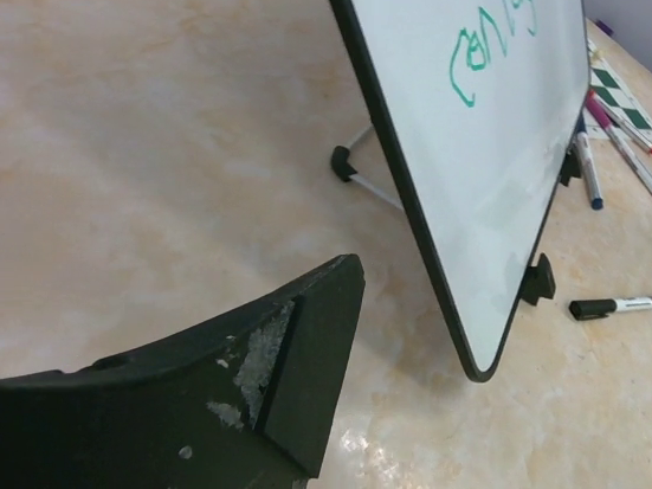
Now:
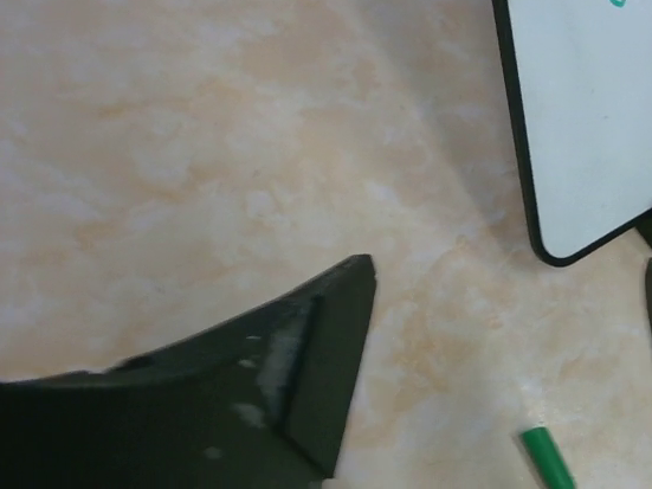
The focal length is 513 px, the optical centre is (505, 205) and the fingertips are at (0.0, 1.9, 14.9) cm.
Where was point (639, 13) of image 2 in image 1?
[484, 104]
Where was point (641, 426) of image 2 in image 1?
[604, 476]
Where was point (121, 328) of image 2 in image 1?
out of view
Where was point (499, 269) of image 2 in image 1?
[429, 406]
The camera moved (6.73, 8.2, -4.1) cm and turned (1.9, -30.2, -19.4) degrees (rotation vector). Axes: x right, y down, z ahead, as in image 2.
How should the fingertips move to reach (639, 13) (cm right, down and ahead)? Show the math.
Match in image 1: (484, 104)
Lens distortion: small
With the camera's turn undone = (484, 104) rotated by (-1.9, 30.2, 19.4) degrees = (809, 157)
Shift in x = 809 - 639 = 170 px
Pixels from centre = 809 - 505 = 304 px
Depth = (focal length × move right - pixels from centre × move ahead) / shift = (513 × 6.73 - 304 × (-4.1)) / 170 = (3452.49 - (-1246.4)) / 170 = 4698.89 / 170 = 27.6 cm
Right of the camera = (x - centre x) × depth / focal length = (639 - 505) × 27.6 / 513 = 7.2 cm
Down from the camera = (y - centre y) × depth / focal length = (13 - 205) × 27.6 / 513 = -10.3 cm
Offset = (right, down, depth) - fingertips = (7.2, -10.3, 27.6) - (0.0, 1.9, 14.9) = (7.2, -12.2, 12.7) cm
Between the fingers? no
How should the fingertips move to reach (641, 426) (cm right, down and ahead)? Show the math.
Match in image 1: (604, 476)
Lens distortion: small
With the camera's turn undone = (604, 476) rotated by (-1.9, 30.2, 19.4) degrees = (809, 639)
Shift in y = 639 - 426 = 213 px
Pixels from centre = 639 - 205 = 434 px
Depth = (focal length × move down - pixels from centre × move ahead) / shift = (513 × 8.2 - 434 × (-4.1)) / 213 = (4206.6 - (-1779.4)) / 213 = 5986 / 213 = 28.1 cm
Right of the camera = (x - centre x) × depth / focal length = (641 - 505) × 28.1 / 513 = 7.4 cm
Down from the camera = (y - centre y) × depth / focal length = (426 - 205) × 28.1 / 513 = 12.1 cm
Offset = (right, down, depth) - fingertips = (7.4, 12.1, 28.1) - (0.0, 1.9, 14.9) = (7.4, 10.2, 13.2) cm
Between the fingers? no
